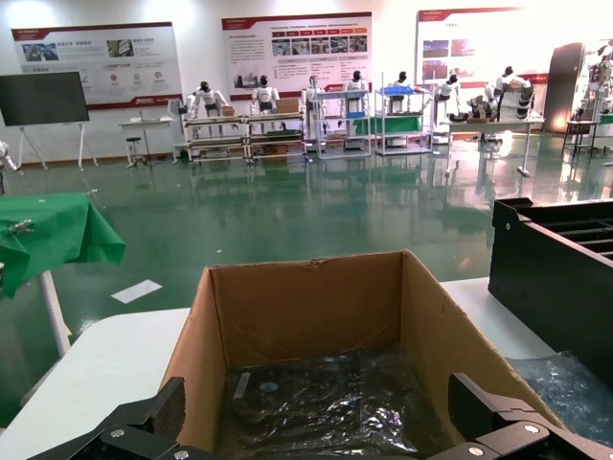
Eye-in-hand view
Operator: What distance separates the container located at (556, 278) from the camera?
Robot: 0.48 meters
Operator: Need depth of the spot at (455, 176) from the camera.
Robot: 5.13 meters
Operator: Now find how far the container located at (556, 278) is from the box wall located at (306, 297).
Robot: 0.32 meters
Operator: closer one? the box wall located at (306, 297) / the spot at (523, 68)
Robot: the box wall located at (306, 297)
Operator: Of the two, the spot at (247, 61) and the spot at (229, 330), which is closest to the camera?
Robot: the spot at (229, 330)
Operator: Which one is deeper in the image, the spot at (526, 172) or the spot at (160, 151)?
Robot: the spot at (160, 151)
